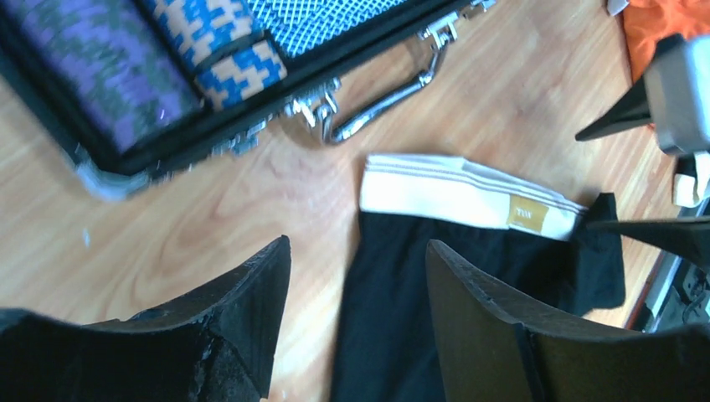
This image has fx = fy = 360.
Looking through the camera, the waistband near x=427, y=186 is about 24.4 centimetres away.
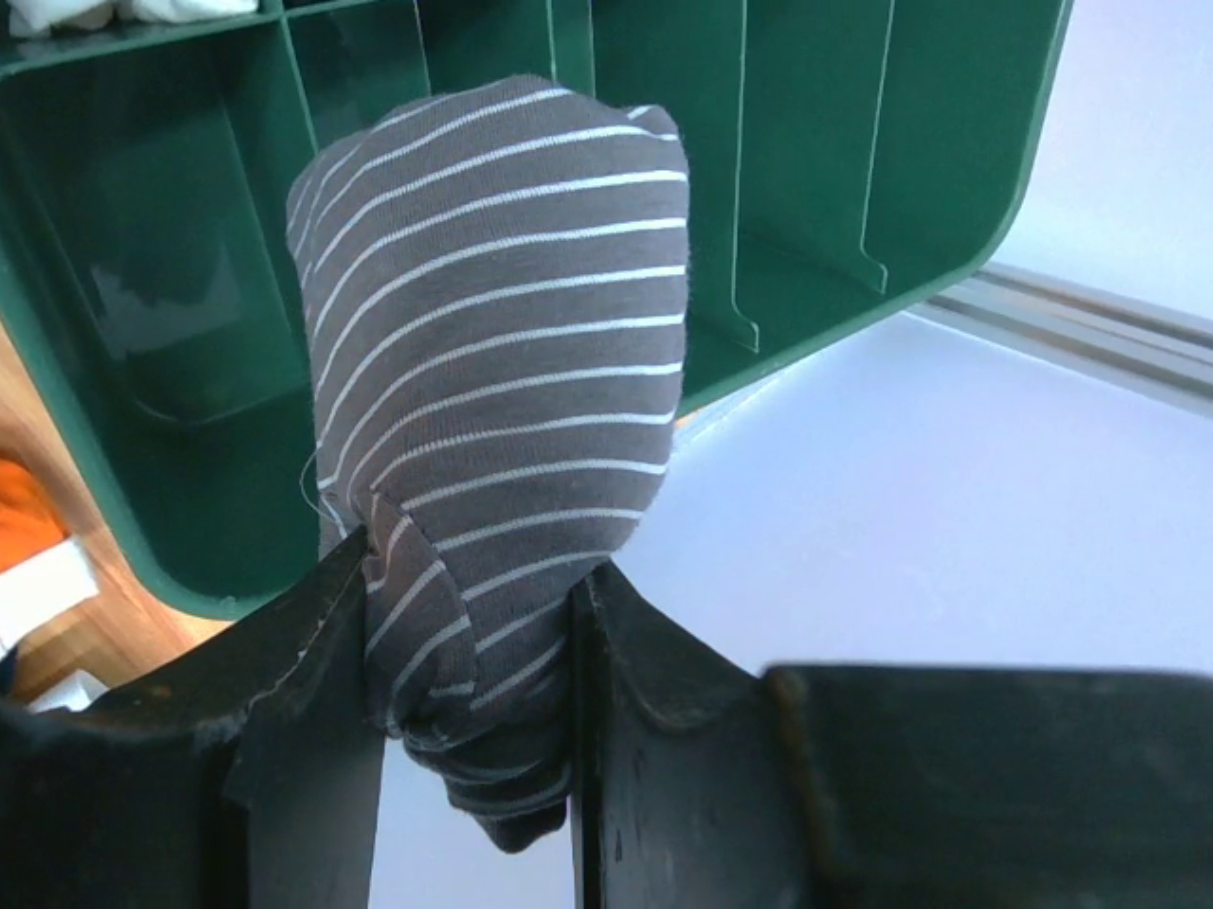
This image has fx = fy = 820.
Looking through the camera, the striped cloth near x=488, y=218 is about 11.0 centimetres away.
